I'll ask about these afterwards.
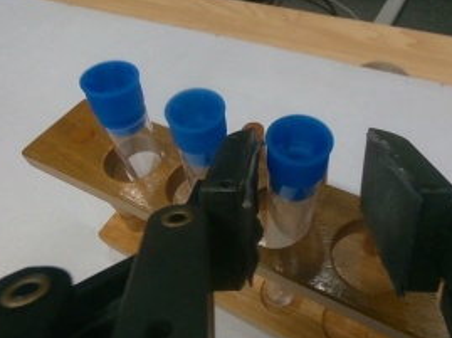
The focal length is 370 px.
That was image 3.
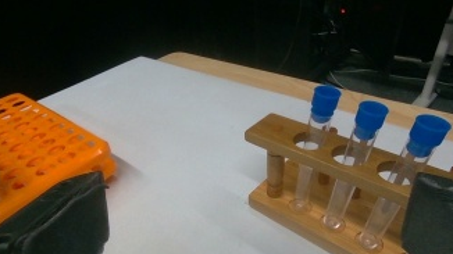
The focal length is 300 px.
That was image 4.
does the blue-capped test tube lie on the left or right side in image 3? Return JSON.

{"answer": "left"}

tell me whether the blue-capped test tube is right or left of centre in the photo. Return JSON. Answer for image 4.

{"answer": "right"}

